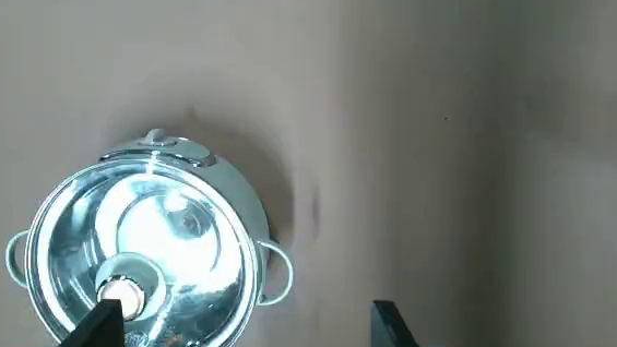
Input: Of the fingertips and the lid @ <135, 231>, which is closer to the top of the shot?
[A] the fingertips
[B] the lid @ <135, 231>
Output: [B]
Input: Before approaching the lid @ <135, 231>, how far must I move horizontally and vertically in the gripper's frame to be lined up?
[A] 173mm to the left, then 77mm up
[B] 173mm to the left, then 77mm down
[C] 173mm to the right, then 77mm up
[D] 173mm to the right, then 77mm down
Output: [B]
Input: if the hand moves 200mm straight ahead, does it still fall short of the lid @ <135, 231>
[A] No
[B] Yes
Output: [B]
